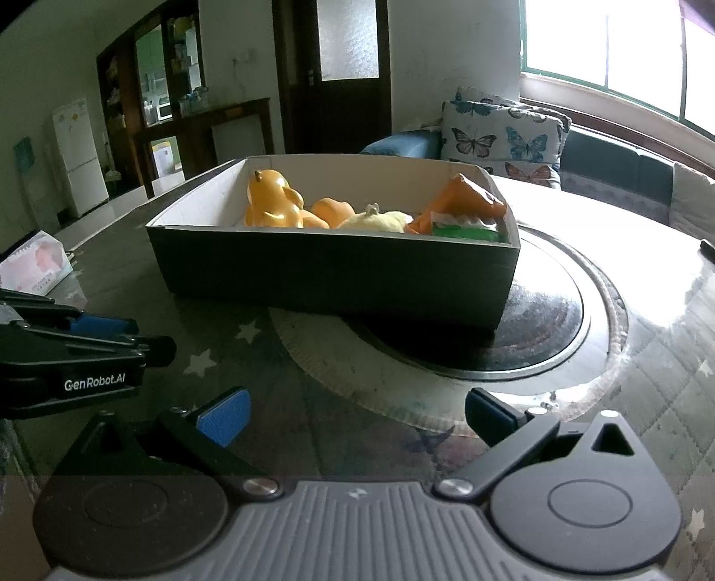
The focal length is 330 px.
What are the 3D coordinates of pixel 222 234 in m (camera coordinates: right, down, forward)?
(-0.092, -0.051, 0.209)

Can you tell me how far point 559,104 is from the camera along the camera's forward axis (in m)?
1.690

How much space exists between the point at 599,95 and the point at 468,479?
8.836 feet

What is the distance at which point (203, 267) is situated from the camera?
0.235 meters

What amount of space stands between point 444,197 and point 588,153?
1.760 m

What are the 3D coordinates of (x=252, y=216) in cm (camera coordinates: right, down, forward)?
(-7.8, -6.9, 22.9)

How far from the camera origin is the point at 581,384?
18.0 cm

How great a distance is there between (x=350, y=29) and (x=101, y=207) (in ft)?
11.035

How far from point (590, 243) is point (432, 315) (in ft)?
0.885

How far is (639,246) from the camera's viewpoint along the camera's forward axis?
33.0 centimetres

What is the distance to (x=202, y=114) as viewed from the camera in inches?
66.03

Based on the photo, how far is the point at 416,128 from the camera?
1588mm

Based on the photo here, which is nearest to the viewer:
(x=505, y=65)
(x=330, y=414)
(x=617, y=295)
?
(x=330, y=414)

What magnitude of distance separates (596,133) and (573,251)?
5.658 ft

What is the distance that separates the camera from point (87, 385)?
0.089 meters

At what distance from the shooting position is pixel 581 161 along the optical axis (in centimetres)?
134.2

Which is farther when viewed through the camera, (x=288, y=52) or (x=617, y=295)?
(x=288, y=52)

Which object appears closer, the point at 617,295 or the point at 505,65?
the point at 617,295

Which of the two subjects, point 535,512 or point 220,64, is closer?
point 535,512

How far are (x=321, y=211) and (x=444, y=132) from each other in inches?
58.35

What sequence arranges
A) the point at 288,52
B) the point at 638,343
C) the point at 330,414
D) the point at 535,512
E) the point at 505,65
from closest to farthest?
the point at 535,512, the point at 330,414, the point at 638,343, the point at 505,65, the point at 288,52

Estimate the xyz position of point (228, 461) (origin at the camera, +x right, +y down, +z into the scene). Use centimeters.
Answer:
(-2.9, 3.4, 6.5)

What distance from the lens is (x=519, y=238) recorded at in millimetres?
193
